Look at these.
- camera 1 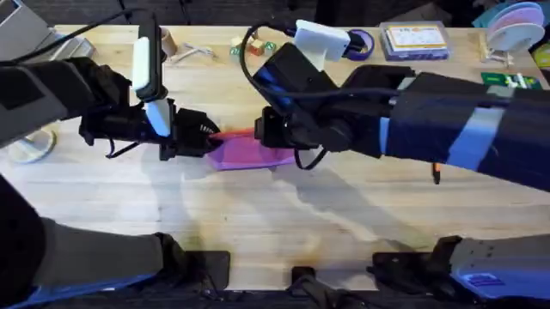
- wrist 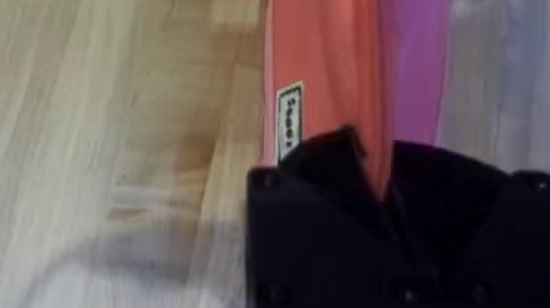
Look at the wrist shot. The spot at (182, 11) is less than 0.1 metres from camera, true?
No
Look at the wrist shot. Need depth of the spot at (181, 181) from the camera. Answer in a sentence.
The spot at (181, 181) appears at a camera distance of 0.275 metres.
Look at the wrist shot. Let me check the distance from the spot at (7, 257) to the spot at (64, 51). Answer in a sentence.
Between the spot at (7, 257) and the spot at (64, 51), the distance is 0.111 metres.
